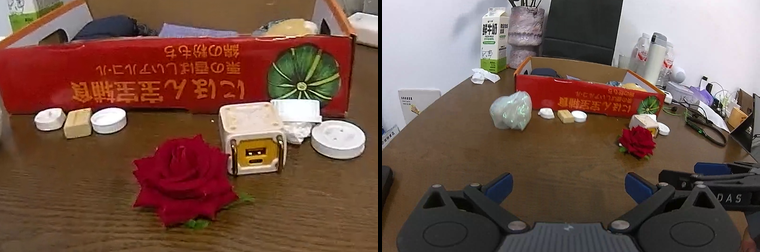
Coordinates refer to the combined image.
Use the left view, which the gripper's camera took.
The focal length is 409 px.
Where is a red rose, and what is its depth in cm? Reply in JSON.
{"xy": [182, 183], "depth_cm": 22.1}
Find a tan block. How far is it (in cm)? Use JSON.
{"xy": [77, 123], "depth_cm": 32.7}
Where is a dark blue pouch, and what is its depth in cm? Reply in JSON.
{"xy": [109, 29], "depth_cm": 45.9}
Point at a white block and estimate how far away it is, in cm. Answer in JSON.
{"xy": [298, 110], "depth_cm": 27.8}
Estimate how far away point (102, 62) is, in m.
0.327
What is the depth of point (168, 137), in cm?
31.6
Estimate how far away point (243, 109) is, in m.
0.273
